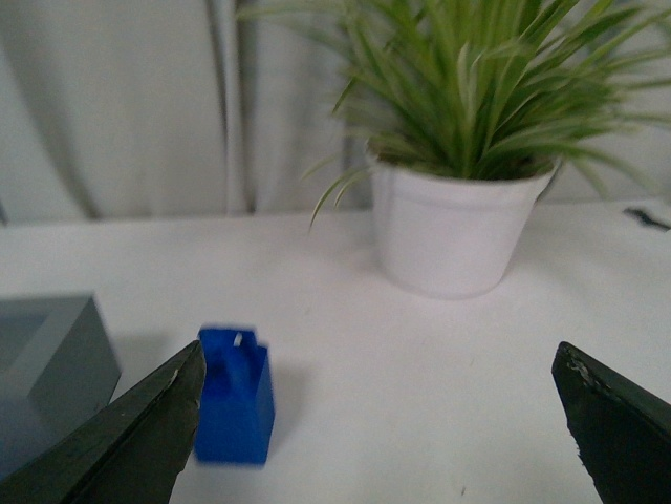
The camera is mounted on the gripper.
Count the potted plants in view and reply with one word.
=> One
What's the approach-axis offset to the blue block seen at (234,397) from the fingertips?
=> Looks like 8.8 cm.
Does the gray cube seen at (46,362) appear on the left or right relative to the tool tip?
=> From what I can see, left.
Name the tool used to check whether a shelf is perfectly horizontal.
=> A spirit level
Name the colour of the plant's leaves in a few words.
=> Green with paler edges
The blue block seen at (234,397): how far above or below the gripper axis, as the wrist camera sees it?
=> I'd say 11.7 cm down.
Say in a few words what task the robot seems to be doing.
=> Reaching toward objects on a table
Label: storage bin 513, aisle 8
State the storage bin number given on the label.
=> The storage bin number is 513.
